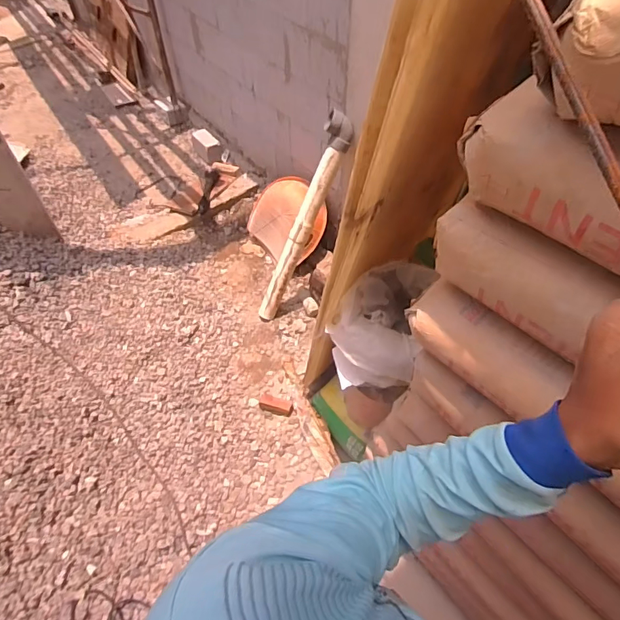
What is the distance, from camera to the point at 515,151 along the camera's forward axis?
0.450m

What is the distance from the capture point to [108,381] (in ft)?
5.106

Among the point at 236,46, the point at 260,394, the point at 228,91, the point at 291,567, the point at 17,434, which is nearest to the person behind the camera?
the point at 291,567

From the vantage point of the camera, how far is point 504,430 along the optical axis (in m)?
0.314

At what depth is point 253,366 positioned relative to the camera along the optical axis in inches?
73.60

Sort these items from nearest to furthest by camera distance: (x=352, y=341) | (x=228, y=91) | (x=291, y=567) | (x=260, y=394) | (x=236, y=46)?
(x=291, y=567) < (x=352, y=341) < (x=260, y=394) < (x=236, y=46) < (x=228, y=91)

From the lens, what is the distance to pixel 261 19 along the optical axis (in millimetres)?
1871

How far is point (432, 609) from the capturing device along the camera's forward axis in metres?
1.284

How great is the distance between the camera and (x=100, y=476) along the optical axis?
1.348 metres

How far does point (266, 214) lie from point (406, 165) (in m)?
1.443

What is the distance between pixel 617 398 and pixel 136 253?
2.247 m

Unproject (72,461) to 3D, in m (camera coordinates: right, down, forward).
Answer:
(-0.740, 0.472, 1.333)

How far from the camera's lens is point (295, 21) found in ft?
5.457

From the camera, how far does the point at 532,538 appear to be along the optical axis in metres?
0.795

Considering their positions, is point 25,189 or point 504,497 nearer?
point 504,497

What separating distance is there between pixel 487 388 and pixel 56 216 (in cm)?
254.3

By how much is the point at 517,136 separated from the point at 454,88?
32.7 cm

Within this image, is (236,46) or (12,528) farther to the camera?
(236,46)

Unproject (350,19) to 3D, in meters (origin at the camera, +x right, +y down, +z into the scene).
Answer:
(0.132, -0.954, 1.406)

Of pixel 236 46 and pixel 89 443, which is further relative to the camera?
pixel 236 46

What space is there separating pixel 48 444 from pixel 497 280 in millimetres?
1376

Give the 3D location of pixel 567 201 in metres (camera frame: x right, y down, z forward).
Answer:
(0.263, -0.111, 0.437)

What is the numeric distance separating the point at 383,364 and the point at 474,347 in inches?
16.24
